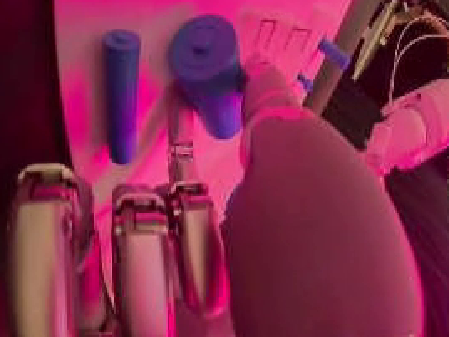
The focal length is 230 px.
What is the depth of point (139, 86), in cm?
10.7
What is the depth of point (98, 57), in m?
0.08
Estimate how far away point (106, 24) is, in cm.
7.4
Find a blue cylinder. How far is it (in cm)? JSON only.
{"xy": [119, 49], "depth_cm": 7.5}
